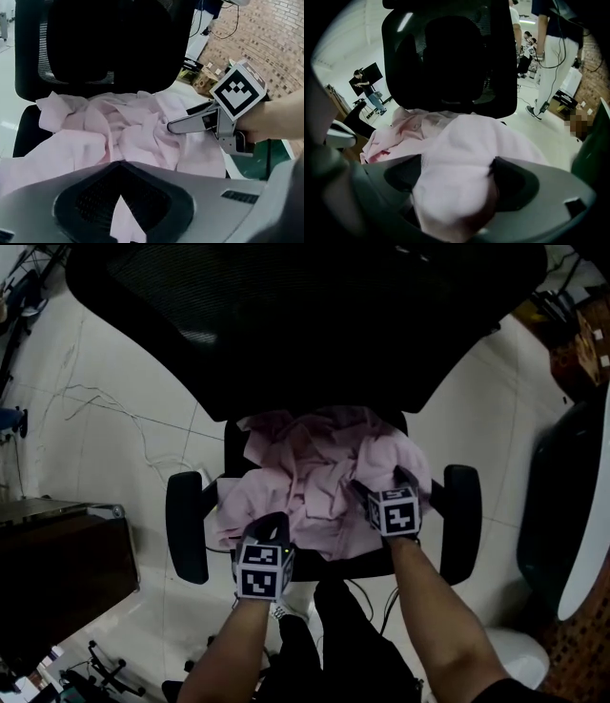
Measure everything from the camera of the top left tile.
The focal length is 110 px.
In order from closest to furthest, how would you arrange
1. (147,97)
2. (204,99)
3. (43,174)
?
(43,174) < (147,97) < (204,99)

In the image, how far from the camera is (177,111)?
28.8 cm

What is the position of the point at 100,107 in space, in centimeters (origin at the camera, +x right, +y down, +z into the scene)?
(-12.0, -3.1, 24.9)

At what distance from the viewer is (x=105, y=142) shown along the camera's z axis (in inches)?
6.98

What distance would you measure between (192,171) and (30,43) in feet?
1.374

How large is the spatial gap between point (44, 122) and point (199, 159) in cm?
32.6

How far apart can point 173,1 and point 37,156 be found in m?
0.449

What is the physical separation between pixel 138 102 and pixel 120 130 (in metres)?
0.109

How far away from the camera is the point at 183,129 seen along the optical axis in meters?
0.248

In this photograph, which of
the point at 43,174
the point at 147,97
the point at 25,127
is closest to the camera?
the point at 43,174

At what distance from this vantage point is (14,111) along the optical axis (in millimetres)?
465

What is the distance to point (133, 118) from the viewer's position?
26.5cm

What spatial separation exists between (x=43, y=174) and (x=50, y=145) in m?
0.043

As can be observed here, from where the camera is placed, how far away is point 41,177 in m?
0.101

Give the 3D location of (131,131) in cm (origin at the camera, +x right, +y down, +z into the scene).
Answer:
(-4.1, 2.1, 23.5)

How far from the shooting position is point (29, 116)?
16.5cm

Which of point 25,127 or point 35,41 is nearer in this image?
point 35,41

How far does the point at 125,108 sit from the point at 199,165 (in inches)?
8.41

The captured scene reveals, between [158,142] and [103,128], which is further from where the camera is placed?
[158,142]

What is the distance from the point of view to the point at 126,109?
0.272 metres

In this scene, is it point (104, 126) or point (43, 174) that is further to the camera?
point (104, 126)

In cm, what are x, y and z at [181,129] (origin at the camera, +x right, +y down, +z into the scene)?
(6.2, 1.8, 25.0)

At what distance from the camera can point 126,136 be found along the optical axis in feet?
0.731
